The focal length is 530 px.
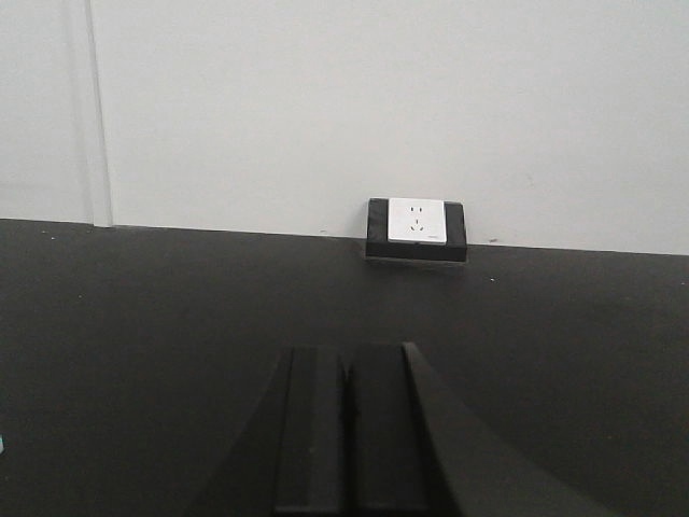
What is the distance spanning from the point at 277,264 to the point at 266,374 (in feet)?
0.897

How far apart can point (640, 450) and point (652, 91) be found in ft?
1.888

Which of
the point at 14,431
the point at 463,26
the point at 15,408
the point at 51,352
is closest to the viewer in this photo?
the point at 14,431

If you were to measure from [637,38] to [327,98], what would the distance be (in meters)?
0.447

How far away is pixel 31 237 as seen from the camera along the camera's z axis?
2.632ft

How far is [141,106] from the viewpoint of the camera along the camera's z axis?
0.819 m

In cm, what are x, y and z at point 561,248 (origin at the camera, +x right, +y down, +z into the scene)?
(34.8, 1.2, 85.6)

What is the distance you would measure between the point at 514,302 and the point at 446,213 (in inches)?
7.87

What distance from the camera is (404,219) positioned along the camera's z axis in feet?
2.609

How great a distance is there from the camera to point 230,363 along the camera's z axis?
49.3cm

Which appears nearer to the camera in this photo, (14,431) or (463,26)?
(14,431)

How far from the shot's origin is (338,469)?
7.6cm

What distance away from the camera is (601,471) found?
14.82 inches

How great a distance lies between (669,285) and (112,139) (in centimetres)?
84.1

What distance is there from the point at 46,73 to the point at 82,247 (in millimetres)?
276

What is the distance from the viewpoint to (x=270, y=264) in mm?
735

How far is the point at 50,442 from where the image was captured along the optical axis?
37.9 cm

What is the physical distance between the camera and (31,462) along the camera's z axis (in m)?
0.359

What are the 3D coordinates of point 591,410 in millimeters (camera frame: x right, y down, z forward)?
(205, 141, 444)

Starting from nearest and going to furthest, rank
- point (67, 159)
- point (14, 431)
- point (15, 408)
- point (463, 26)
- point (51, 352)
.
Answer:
point (14, 431) < point (15, 408) < point (51, 352) < point (463, 26) < point (67, 159)

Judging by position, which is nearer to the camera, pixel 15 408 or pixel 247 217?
pixel 15 408

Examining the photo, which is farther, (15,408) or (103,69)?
(103,69)

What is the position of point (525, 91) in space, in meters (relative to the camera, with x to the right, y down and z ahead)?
(0.266, -0.221, 0.784)
